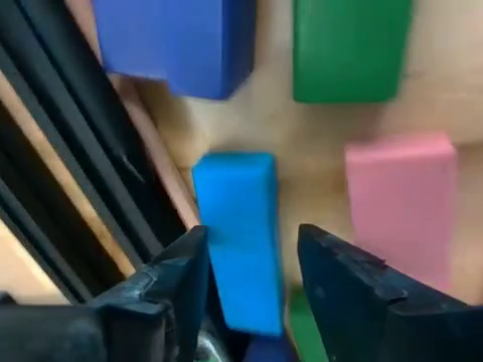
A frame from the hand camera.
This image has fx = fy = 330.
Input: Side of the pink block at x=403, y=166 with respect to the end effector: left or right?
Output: My answer: right.
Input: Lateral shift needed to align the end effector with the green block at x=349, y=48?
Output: 0.7 in right or so.
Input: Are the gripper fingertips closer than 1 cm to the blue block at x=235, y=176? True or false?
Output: false
